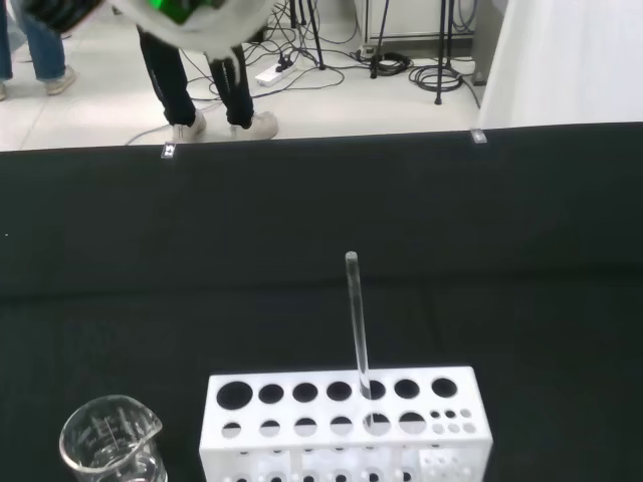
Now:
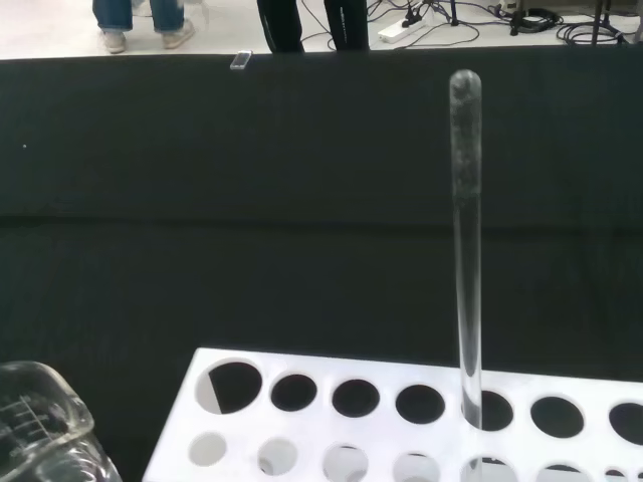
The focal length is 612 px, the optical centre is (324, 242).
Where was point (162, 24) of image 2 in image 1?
[44, 73]
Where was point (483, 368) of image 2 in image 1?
[369, 368]
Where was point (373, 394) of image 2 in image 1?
[313, 389]
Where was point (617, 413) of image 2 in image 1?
[435, 383]
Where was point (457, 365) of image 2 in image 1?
[356, 369]
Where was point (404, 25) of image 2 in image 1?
[278, 70]
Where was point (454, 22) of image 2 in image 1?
[322, 67]
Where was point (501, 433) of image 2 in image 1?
[380, 400]
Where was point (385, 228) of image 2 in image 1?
[300, 283]
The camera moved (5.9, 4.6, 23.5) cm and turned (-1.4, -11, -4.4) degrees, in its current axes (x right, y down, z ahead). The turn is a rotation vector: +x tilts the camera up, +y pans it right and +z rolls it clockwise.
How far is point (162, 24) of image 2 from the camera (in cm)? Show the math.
In image 1: (44, 73)
Lens distortion: small
Without the rotation = (44, 73) rotated by (1.4, 11, 4.4) degrees = (188, 52)
Disparity in y = 52 - 24 = 28 px
Pixels from centre = 52 - 242 = -190 px
Depth = (focal length × move down - pixels from centre × move ahead) / disparity = (612 × 4.6 - (-190) × 23.5) / 28 = (2815.2 - (-4465)) / 28 = 7280.2 / 28 = 260.0 cm
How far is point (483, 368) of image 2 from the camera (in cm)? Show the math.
In image 1: (369, 368)
Lens distortion: small
Without the rotation = (369, 368) rotated by (1.4, 11, 4.4) degrees = (480, 364)
Disparity in y = 364 - 368 = -4 px, too small to triangulate
Depth ≈ 38.4 cm
